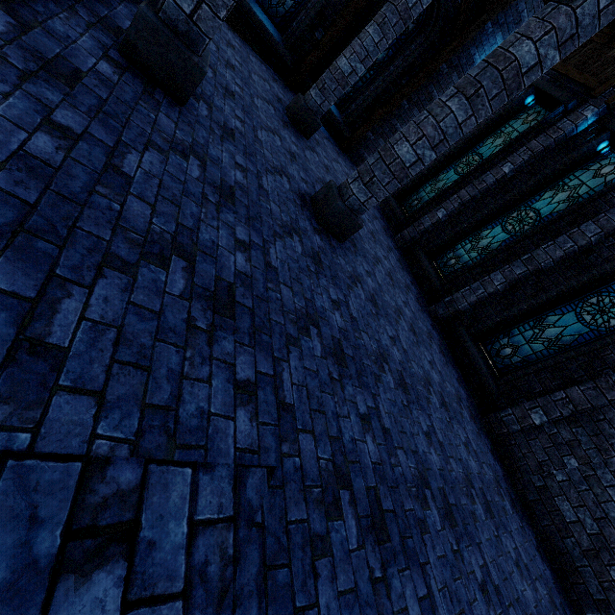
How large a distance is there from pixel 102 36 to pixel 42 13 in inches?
23.7

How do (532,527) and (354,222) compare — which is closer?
(354,222)

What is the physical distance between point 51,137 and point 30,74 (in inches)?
22.9

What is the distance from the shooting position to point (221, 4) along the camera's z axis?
2.97 m

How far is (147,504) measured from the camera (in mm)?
1353

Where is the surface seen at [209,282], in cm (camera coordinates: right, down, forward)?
(-76, -20, 238)

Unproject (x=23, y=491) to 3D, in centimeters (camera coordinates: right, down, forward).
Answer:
(-101, 66, 110)

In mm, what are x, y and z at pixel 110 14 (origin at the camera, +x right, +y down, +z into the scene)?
(-2166, -3210, 3373)

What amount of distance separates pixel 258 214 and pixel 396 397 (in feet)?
9.26

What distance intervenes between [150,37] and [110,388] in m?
3.45

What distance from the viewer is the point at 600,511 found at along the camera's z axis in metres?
5.04

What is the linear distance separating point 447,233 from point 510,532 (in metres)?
7.23

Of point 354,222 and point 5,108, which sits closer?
point 5,108

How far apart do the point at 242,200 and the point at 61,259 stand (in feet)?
7.17

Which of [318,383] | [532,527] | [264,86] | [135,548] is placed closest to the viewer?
[135,548]

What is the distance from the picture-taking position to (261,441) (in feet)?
6.49

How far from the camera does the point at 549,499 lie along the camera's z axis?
216 inches

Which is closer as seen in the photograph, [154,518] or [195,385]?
[154,518]

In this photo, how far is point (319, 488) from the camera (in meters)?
2.14

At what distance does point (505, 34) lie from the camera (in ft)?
32.4

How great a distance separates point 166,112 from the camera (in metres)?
3.21

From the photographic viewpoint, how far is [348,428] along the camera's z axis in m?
2.77

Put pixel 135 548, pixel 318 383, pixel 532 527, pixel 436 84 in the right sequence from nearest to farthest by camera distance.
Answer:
1. pixel 135 548
2. pixel 318 383
3. pixel 532 527
4. pixel 436 84
